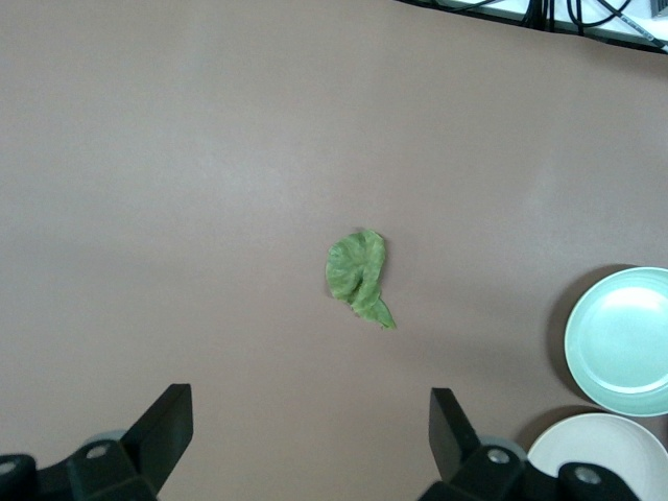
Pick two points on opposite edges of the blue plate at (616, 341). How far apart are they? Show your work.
Real size ≈ 18.3 cm
Edge pixels: (616, 273), (616, 411)
Apparent size = 411 - 273 = 138 px
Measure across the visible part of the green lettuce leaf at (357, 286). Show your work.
Real size ≈ 11.8 cm
Edge pixels: (351, 234), (362, 317)
Apparent size = √((362 - 351)² + (317 - 234)²) = 84 px
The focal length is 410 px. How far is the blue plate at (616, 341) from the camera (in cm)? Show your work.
Depth = focal length × real size / apparent size = 410 × 18.3 / 138 = 54.4 cm
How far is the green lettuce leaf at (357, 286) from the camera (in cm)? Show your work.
Depth = focal length × real size / apparent size = 410 × 11.8 / 84 = 57.6 cm
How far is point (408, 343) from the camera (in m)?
0.572
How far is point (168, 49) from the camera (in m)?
0.570
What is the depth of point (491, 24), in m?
0.539
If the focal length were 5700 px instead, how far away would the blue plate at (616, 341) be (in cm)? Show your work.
Depth = focal length × real size / apparent size = 5700 × 18.3 / 138 = 755.9 cm
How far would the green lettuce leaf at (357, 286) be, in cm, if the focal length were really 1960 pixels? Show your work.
Depth = focal length × real size / apparent size = 1960 × 11.8 / 84 = 275.3 cm
